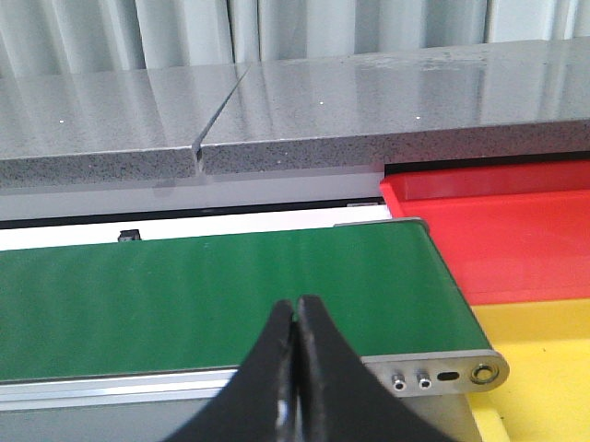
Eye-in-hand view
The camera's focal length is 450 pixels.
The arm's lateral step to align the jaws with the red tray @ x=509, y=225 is 9.0 inches right.
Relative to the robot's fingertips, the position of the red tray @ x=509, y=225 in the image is higher.
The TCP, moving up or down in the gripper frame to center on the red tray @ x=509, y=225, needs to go 4.6 inches down.
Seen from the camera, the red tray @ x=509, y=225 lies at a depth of 19.5 inches.
